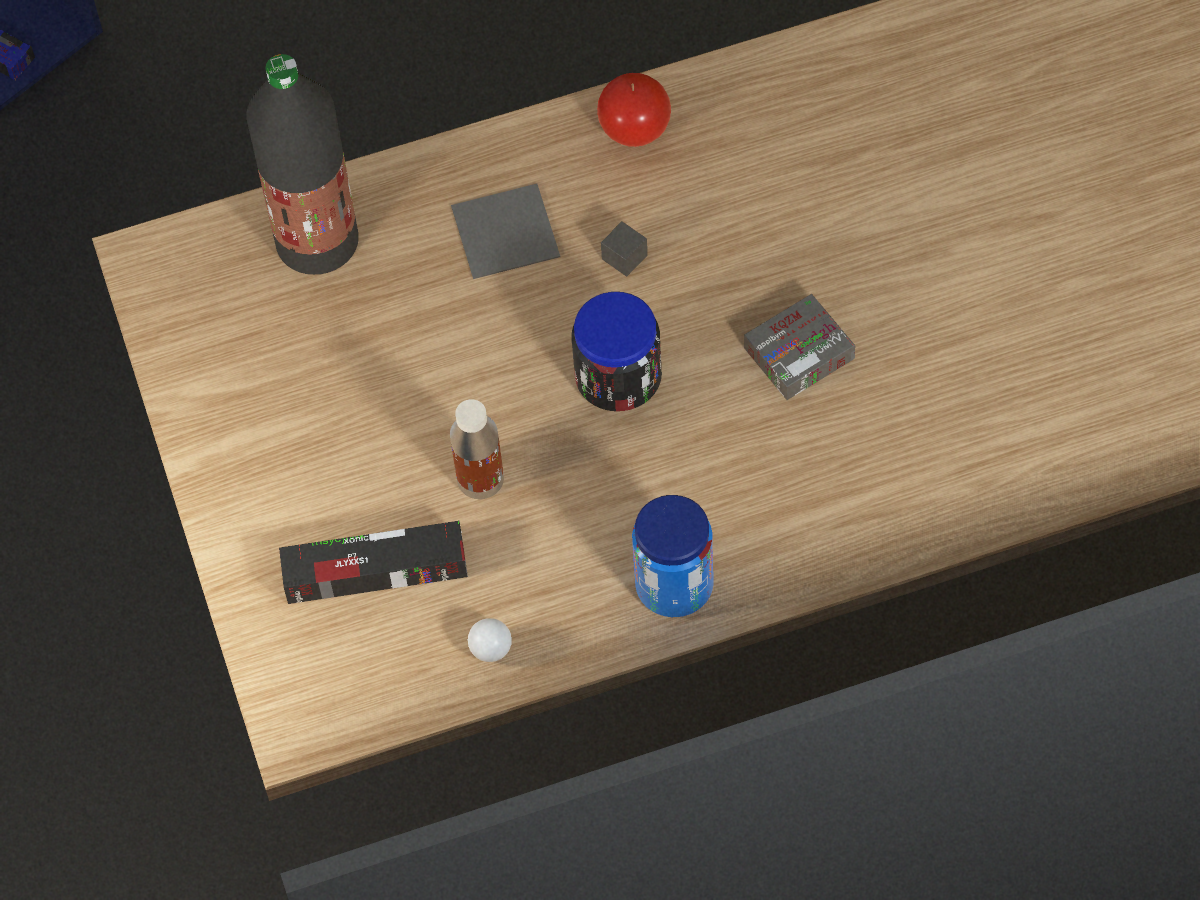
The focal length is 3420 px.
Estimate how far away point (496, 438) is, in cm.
335.8
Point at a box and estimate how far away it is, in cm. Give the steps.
Location: (373, 562)
Edge pixels: (282, 575), (463, 548)
Apparent size = √((463 - 282)² + (575 - 548)²) = 183 px
True size ≈ 18.0 cm
Depth = focal length · true size / apparent size = 3420 · 18.0 / 183 = 336.4 cm
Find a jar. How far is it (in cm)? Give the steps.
Location: (616, 351)
Edge pixels: (613, 292), (620, 410)
Apparent size = √((620 - 613)² + (410 - 292)²) = 118 px
True size ≈ 12.2 cm
Depth = focal length · true size / apparent size = 3420 · 12.2 / 118 = 353.6 cm
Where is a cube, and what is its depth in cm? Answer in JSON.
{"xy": [624, 248], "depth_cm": 353.0}
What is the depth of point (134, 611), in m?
4.20
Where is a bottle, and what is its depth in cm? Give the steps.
Location: (476, 451)
Edge pixels: (452, 452), (499, 445)
Apparent size = √((499 - 452)² + (452 - 445)²) = 48 px
True size ≈ 4.7 cm
Depth = focal length · true size / apparent size = 3420 · 4.7 / 48 = 334.9 cm
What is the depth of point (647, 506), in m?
3.28
